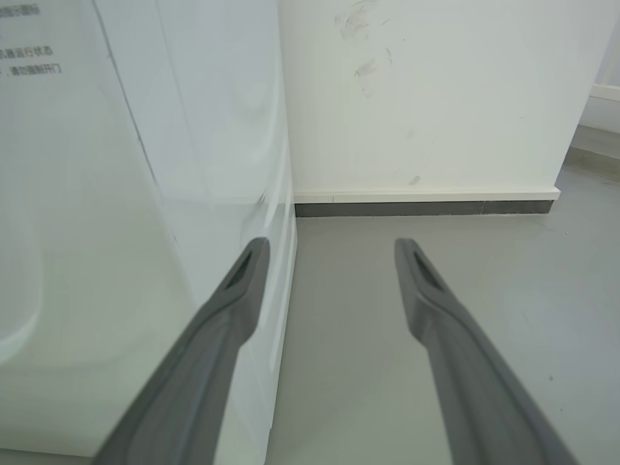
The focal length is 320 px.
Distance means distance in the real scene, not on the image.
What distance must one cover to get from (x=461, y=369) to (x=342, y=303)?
58.4 centimetres

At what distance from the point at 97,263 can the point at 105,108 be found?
0.321 feet

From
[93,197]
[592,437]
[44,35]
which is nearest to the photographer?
[44,35]

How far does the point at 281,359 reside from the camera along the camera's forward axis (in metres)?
0.551

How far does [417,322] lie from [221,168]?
212 mm

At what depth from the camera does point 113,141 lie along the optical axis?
0.146 meters

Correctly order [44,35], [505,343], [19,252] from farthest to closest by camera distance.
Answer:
[505,343], [19,252], [44,35]

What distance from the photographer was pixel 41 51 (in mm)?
124

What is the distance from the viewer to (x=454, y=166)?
76.9 centimetres

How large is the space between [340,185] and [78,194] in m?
0.703

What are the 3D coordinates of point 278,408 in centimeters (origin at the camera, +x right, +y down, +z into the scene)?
(-4.8, 26.6, 48.4)

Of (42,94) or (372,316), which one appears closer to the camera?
(42,94)

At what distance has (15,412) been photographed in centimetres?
33.4

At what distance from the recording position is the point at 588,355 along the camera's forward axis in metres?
0.503

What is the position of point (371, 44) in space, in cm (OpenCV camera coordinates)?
(12.5, -38.9, 64.5)

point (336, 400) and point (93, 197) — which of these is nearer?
point (93, 197)

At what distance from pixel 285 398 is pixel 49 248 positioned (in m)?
0.411

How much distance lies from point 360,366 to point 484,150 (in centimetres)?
57.7

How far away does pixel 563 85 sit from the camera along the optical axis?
652mm

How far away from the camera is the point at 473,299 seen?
0.618 metres

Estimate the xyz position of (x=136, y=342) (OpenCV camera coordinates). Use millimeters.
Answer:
(-128, 81, 240)

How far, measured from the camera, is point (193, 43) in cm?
20.3

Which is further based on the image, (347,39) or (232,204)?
(347,39)
